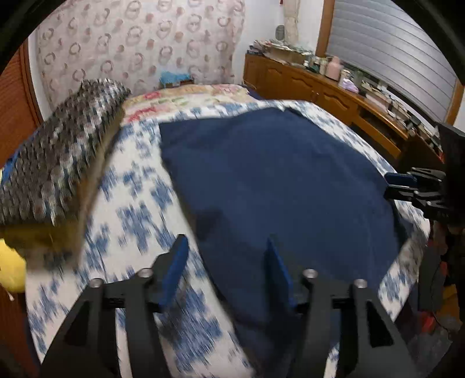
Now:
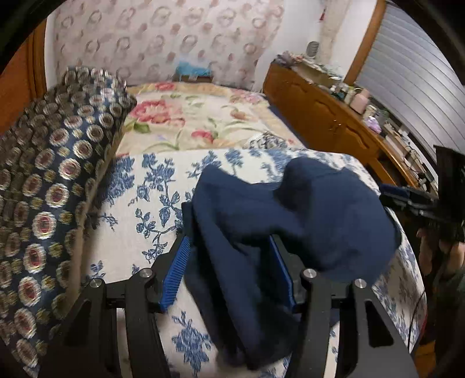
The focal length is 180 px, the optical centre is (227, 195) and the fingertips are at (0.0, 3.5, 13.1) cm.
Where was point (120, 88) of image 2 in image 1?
[119, 85]
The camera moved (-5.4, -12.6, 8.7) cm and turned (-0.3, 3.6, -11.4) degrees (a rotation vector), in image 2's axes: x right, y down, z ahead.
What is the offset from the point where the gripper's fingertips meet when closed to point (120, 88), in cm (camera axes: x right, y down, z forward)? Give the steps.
Match in image 1: (119, 85)
Lens distortion: too large to triangulate
Estimated depth ~ 14.5 cm
Right of the camera ~ -11.9 cm
Down from the camera ~ -11.8 cm
Offset = (right, down, depth) - fingertips = (-11.9, -11.8, 14.5) - (0.0, 3.5, 13.1) = (-11.9, -15.3, 1.4) cm
Would closing now pinch that exact spot? no
